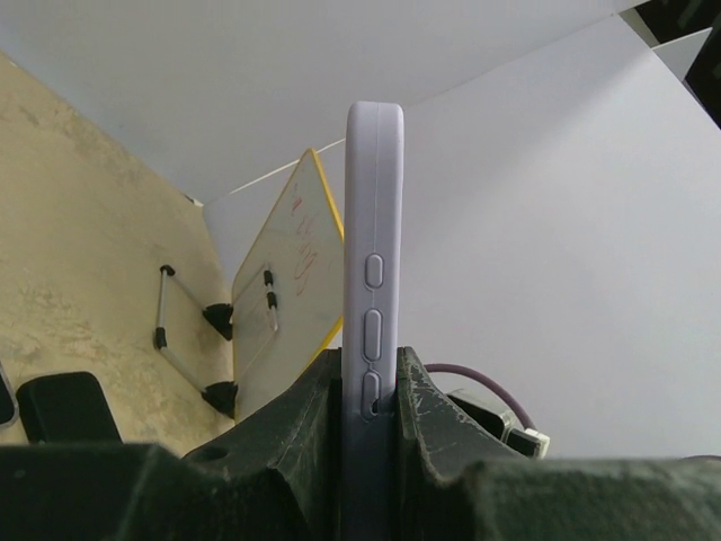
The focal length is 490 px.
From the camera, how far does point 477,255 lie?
0.839 metres

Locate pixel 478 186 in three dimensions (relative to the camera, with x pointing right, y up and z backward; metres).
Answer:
(0.216, 0.153, -0.871)

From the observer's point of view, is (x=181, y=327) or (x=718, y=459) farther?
(x=718, y=459)

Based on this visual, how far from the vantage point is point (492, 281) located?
2.696 feet

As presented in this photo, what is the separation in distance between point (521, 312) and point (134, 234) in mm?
592

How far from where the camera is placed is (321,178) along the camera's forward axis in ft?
2.040

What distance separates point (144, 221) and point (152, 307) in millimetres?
151

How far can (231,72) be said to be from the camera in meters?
0.698

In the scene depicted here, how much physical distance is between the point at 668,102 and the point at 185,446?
0.955m

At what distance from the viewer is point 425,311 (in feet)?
2.727

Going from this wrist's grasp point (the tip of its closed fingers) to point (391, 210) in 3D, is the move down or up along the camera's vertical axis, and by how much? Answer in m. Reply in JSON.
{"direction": "up", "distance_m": 0.039}

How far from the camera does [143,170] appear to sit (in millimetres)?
753

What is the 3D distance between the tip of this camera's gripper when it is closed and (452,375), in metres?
0.683

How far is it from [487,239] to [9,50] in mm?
695

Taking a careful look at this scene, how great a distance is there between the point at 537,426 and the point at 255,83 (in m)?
0.684

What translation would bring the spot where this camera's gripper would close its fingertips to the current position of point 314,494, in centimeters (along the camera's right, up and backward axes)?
(-1.1, -0.9, 7.0)

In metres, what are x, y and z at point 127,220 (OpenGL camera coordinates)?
(-0.292, 0.063, -0.632)

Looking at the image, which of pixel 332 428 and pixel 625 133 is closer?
pixel 332 428

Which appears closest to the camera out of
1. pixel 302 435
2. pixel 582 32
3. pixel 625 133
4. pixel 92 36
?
pixel 302 435

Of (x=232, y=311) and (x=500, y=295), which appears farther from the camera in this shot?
(x=500, y=295)

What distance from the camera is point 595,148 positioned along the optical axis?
84.8 centimetres

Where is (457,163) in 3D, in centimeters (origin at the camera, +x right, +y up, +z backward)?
(18.2, 19.7, -89.0)

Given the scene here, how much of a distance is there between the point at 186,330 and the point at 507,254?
527 mm

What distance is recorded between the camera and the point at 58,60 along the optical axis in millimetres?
589

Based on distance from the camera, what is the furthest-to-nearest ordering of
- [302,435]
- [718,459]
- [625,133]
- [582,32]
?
[582,32]
[625,133]
[718,459]
[302,435]

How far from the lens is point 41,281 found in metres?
0.429

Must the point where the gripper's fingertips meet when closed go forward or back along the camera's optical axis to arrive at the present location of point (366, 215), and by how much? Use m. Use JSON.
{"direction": "back", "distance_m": 0.046}
